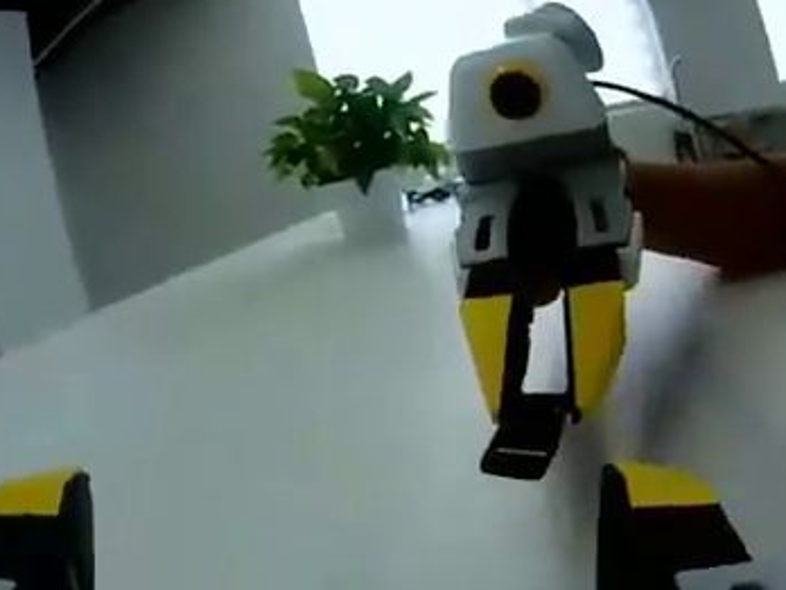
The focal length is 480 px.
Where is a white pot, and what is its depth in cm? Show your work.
Location: (373, 218)
Edges: (340, 219), (404, 202)
Size in the image = sqrt((404 - 340)^2 + (219 - 202)^2) = 66 px
Actual size ≈ 13.1 cm
Distance = focal length * actual size / size in the image = 480 * 13.1 / 66 = 95.3 cm
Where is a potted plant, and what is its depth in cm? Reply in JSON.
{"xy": [360, 132], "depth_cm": 89.2}
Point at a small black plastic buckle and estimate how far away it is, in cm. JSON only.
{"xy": [520, 453], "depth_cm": 12.2}
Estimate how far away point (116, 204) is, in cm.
316.1
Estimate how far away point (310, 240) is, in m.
1.122
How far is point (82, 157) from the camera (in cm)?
320.7
